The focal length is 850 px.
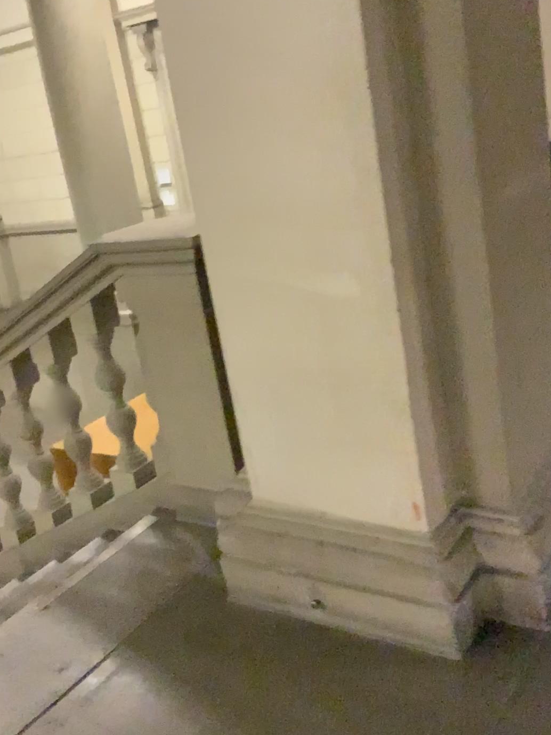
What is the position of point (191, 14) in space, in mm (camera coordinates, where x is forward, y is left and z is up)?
(1976, 199, 836)

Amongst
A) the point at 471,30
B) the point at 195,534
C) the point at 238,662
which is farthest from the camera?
the point at 195,534

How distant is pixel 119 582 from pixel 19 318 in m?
1.14

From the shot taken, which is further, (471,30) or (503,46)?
(503,46)

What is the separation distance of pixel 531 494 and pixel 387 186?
90 centimetres

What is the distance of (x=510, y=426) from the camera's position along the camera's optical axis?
2125 mm

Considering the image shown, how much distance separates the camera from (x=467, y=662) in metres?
2.08

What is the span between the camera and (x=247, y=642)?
2.29 meters

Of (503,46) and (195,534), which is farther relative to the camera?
(195,534)

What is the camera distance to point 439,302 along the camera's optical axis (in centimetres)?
209

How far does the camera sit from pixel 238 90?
198cm

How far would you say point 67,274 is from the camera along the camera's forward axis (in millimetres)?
3063

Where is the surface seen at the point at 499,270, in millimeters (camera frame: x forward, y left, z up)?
(2055, -534, 233)

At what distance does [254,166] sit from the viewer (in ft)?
6.66

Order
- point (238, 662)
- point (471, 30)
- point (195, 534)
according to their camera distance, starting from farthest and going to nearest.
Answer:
1. point (195, 534)
2. point (238, 662)
3. point (471, 30)

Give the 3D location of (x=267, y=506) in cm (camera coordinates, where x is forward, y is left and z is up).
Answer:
(242, 2, -39)

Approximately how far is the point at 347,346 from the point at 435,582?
1.96 ft

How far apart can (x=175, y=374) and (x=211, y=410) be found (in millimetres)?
195

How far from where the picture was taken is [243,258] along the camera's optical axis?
2.15 meters

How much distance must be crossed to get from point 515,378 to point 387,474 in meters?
0.39

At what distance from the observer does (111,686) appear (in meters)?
2.20

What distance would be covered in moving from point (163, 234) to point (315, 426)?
2.73 ft

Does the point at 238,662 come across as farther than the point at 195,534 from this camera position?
No
